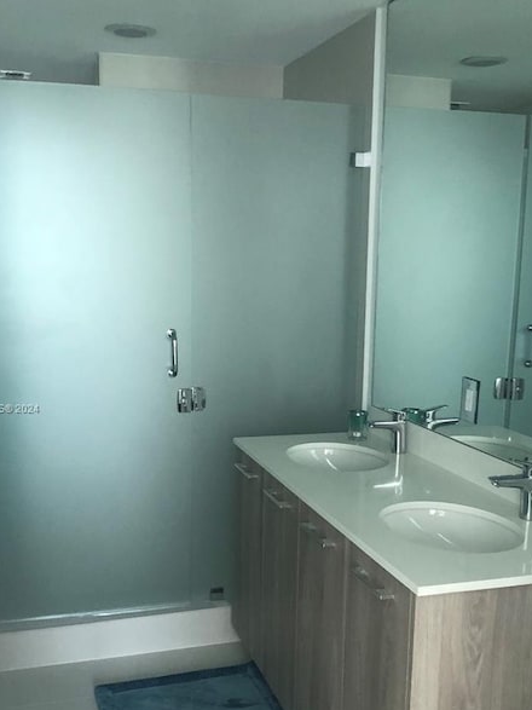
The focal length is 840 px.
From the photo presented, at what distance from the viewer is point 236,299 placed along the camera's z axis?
3.25 meters

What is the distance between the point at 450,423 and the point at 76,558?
1.52 m

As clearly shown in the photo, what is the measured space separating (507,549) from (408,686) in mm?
482

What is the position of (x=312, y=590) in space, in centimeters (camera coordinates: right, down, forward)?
(13, 66, 233)

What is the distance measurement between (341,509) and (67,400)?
1.33 metres

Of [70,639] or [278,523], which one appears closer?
[278,523]

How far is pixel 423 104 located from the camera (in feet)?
9.28

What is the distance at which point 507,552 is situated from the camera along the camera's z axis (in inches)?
74.5

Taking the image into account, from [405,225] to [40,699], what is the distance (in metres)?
2.08

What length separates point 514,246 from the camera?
234cm

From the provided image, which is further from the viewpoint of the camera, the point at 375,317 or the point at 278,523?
the point at 375,317

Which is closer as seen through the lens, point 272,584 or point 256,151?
point 272,584

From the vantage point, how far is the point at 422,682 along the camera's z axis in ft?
5.67

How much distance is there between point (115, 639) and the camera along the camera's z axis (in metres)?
3.16

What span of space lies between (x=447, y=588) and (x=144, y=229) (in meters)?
1.90

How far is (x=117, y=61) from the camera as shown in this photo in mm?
3795

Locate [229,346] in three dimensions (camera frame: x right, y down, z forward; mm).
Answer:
(-142, -31, 3254)

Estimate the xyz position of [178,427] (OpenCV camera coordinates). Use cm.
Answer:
(-34, 28, 323)

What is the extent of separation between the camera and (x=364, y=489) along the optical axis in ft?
7.90

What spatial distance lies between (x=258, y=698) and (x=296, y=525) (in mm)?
815

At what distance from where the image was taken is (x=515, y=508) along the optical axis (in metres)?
2.21
